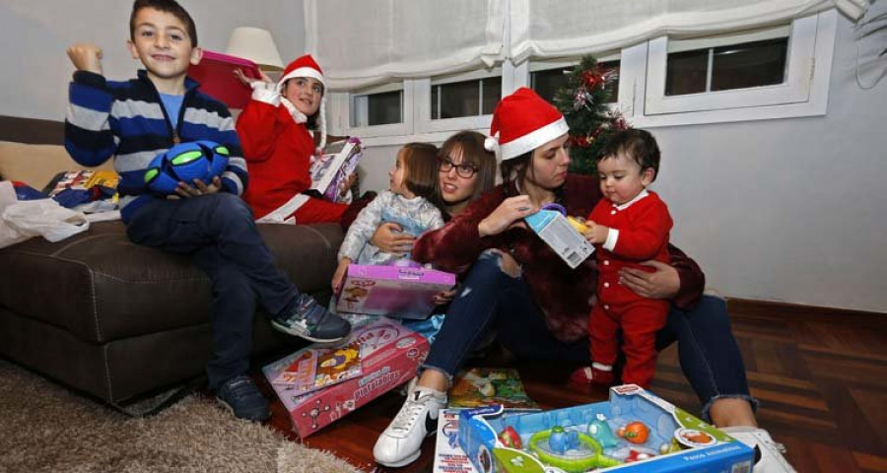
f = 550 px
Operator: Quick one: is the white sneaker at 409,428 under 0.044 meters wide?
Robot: No.
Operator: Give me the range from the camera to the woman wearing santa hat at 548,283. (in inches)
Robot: The woman wearing santa hat at 548,283 sits about 61.2 inches away.
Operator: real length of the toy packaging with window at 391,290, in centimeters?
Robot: It's 31.3 centimeters long.
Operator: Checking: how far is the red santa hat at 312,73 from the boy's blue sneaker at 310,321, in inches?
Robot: Around 47.0 inches, point to point.
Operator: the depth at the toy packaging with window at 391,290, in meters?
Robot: Its depth is about 1.485 meters.
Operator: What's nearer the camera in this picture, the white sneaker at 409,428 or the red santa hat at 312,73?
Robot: The nearer one is the white sneaker.
